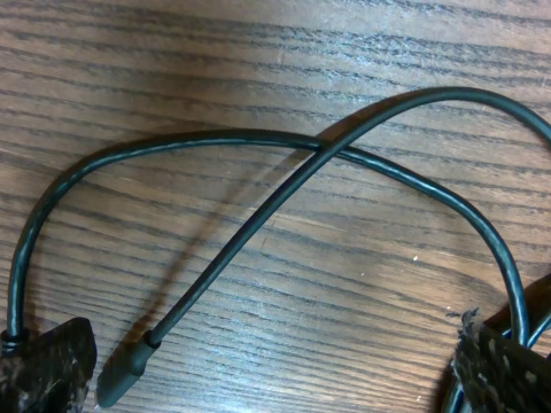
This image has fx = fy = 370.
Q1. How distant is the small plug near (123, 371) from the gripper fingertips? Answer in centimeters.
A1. Around 6 cm, I'd say.

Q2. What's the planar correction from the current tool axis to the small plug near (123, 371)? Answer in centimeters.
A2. You'd move 5 cm to the left and 3 cm down.

